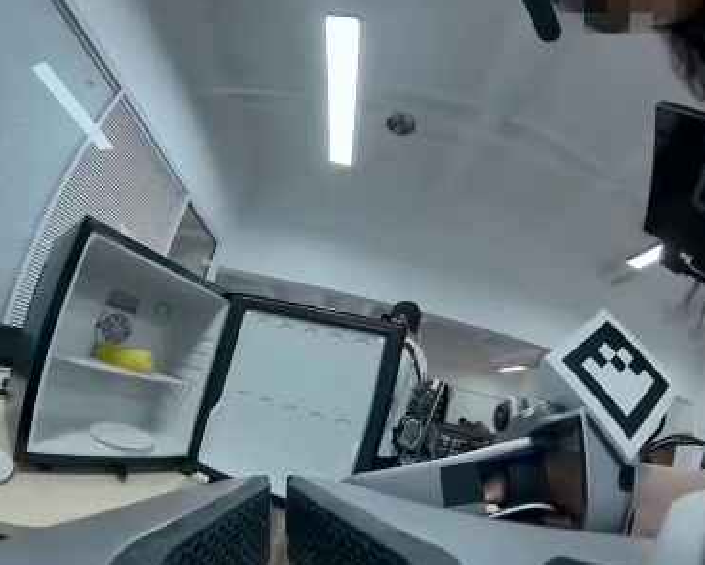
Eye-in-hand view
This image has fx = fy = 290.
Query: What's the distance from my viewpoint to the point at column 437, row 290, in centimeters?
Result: 319.2 centimeters.
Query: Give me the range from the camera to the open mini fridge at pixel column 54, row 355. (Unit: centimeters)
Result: 32.7 centimeters.
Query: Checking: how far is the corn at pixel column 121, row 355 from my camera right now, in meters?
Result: 0.491 meters.
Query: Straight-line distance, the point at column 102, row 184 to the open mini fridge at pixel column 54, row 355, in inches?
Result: 60.7 inches.
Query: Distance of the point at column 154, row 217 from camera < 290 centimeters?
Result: Yes.
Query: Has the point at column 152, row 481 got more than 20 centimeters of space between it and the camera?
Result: Yes.
